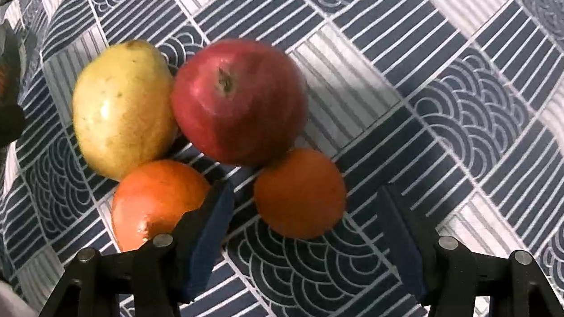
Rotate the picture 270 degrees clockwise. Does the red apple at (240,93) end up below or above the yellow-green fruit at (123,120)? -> Above
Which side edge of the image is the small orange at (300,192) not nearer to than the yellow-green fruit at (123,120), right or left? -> Left
